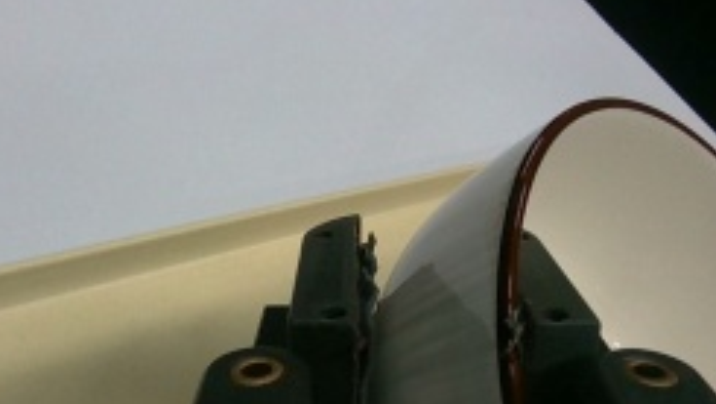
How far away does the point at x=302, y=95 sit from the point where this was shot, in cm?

31.3 cm.

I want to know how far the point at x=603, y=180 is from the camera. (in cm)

16.7 cm.

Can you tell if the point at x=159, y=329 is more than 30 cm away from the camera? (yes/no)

No.

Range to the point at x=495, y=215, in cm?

8.8 cm.

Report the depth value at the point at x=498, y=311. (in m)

0.077 m.

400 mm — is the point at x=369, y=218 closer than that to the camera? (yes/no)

Yes.

